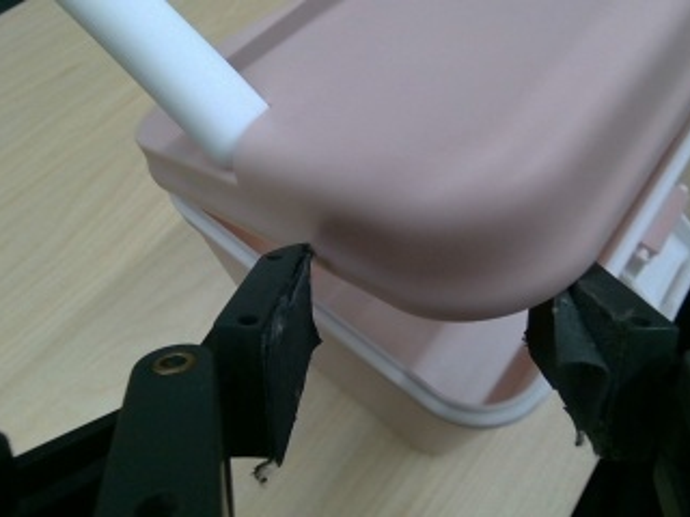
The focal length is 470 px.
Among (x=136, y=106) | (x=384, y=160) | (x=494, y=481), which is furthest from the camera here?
(x=136, y=106)

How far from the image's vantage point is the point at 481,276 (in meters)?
0.084

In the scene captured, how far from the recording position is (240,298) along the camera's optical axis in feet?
0.273

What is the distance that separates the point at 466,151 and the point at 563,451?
212 millimetres

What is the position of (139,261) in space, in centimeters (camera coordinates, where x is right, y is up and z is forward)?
(-13.5, -0.2, 32.0)

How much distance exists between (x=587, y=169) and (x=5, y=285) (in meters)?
0.350

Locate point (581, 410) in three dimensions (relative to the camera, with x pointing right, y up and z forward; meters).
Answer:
(0.040, -0.026, 0.076)

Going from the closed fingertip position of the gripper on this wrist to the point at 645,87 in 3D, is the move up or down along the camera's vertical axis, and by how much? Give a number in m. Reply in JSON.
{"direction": "up", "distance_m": 0.052}

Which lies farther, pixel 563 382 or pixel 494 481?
pixel 494 481

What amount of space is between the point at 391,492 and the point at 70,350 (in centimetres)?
20.6

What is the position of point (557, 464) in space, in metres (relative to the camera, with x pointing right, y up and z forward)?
(0.114, -0.111, 0.242)

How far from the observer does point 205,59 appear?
131 millimetres

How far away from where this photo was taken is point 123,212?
0.340 meters

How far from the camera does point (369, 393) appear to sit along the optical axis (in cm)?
23.3

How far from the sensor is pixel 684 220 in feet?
0.990

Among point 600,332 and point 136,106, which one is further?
point 136,106

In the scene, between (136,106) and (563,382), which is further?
(136,106)

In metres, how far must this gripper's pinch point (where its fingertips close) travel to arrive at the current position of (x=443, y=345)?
0.171

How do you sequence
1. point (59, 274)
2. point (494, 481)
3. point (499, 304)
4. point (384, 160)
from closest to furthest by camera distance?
point (499, 304), point (384, 160), point (494, 481), point (59, 274)

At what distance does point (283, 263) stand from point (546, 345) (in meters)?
0.054

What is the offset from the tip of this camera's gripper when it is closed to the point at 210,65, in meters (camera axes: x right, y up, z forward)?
(-0.056, 0.060, 0.019)

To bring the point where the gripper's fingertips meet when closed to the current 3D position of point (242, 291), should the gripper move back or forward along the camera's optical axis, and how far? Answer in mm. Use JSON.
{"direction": "back", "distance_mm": 27}

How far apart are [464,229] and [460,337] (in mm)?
193

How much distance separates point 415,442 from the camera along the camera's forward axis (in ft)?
0.801

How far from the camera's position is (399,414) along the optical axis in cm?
22.4

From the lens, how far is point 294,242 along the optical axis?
0.416ft

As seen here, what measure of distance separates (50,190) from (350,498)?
0.297 meters
